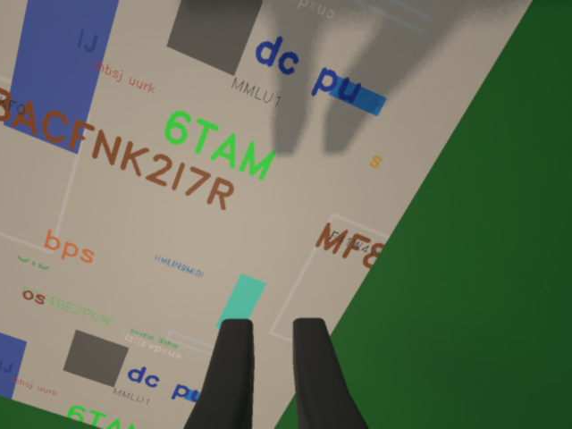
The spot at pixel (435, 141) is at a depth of seventeen centimetres.
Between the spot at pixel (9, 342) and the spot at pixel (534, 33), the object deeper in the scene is the spot at pixel (9, 342).
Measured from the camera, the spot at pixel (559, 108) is seventeen centimetres away.
